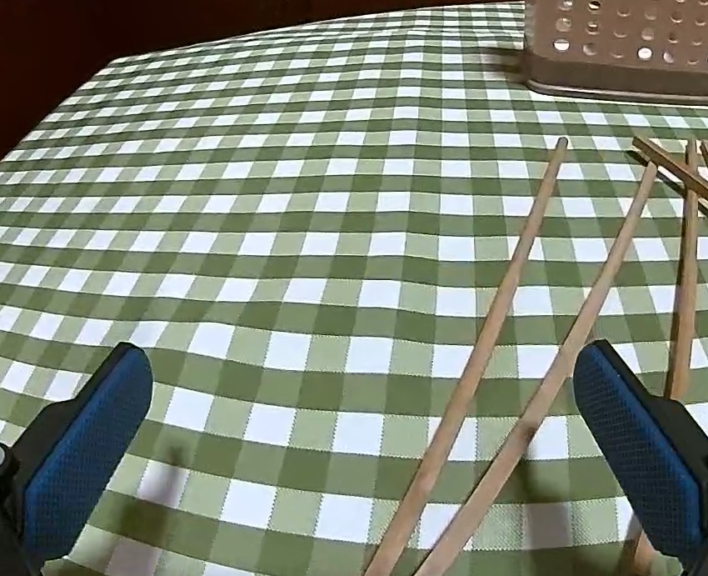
### How far does the camera sit from the spot at (328,452) in centimeters? Tell me briefly.
I'd say 15.3 cm.

### The spot at (129,21) or the spot at (225,368), which one's closer? Tell me briefly.
The nearer one is the spot at (225,368).

### How far off is the spot at (566,346) from whoever took this picture in centimeters? Tell me briefly.
Close to 16.5 cm.

### The spot at (117,154) nearer to the lens than the spot at (468,15)?
Yes.

### What's the depth of the spot at (319,40) in this frame in centimeters? Tell me briefly.
The camera is 38.8 cm from the spot at (319,40).

